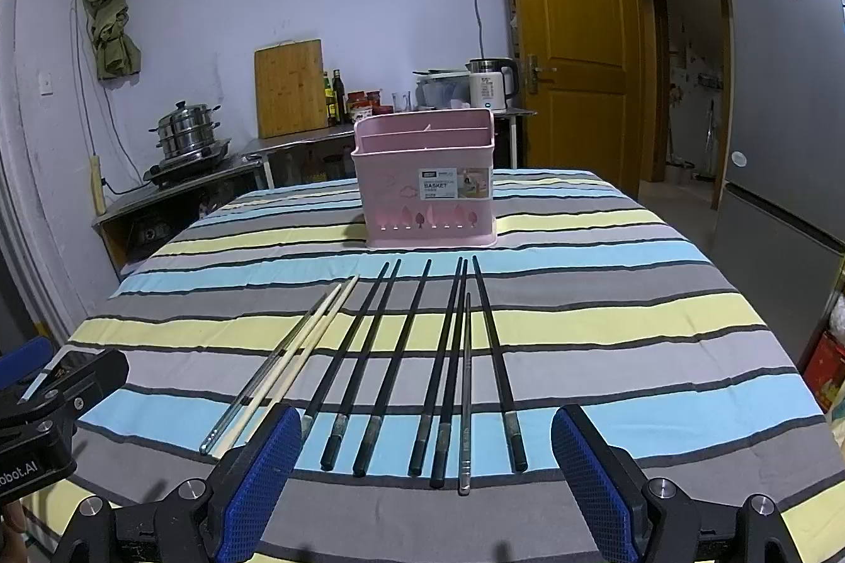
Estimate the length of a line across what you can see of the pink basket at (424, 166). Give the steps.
Real size ≈ 13.9 cm
Opposite edges: (357, 179), (491, 177)
Size in pixels = √((491 − 357)² + (179 − 177)²) = 134 px
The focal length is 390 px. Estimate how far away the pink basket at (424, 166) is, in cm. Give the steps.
Distance from the camera = focal length × real size ÷ size in pixels = 390 × 13.9 ÷ 134 = 40.5 cm
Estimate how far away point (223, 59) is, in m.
1.33
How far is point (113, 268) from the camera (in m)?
1.20
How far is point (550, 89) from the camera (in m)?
1.51
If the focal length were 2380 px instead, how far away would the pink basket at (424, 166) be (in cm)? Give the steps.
Distance from the camera = focal length × real size ÷ size in pixels = 2380 × 13.9 ÷ 134 = 246.9 cm
